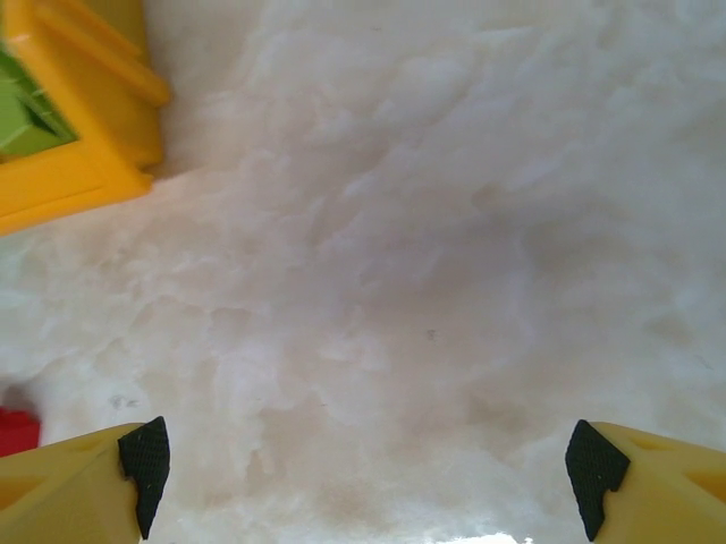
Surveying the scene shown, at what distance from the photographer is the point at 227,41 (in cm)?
21.5

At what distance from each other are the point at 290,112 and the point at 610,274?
0.15 m

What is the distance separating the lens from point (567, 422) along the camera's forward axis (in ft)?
0.52

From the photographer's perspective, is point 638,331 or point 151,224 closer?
point 638,331

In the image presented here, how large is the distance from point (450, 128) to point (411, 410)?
11.5 centimetres

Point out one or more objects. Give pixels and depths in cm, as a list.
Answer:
- red brick (14, 432): 21.2 cm

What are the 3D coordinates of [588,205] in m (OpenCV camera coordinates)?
(0.083, -0.026, 0.165)

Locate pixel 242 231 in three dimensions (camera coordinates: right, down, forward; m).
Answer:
(-0.055, -0.021, 0.203)

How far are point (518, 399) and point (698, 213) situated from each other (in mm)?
91

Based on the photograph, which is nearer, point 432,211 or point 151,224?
point 432,211

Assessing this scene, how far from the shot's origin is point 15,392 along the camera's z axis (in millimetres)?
232

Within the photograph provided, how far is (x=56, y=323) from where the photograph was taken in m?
0.23

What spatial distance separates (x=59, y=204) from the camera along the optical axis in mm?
196

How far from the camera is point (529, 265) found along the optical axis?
0.552 ft

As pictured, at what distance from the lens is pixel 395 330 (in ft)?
0.59

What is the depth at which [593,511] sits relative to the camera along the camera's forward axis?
0.09 m

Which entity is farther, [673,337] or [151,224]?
[151,224]

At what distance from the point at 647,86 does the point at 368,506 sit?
7.55 inches
